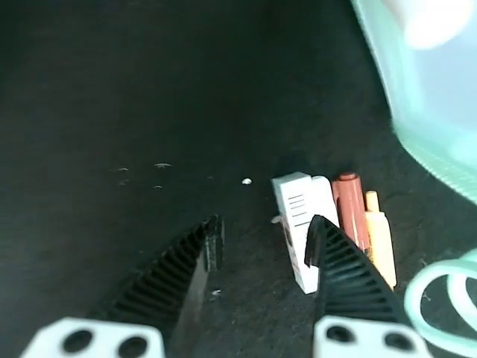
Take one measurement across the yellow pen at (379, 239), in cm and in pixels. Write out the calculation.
True size ~ 1.4 cm
Endpoints: (369, 241), (392, 238)
Size in pixels = sqrt((392 - 369)**2 + (241 - 238)**2) = 23 px
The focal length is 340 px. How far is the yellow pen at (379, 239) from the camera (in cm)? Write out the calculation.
Depth = focal length * true size / size in pixels = 340 * 1.4 / 23 = 20.7 cm
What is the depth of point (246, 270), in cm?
20.4
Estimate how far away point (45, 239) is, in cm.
17.8
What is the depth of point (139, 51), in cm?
17.9
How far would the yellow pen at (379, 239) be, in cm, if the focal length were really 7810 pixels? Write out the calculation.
Depth = focal length * true size / size in pixels = 7810 * 1.4 / 23 = 475.4 cm
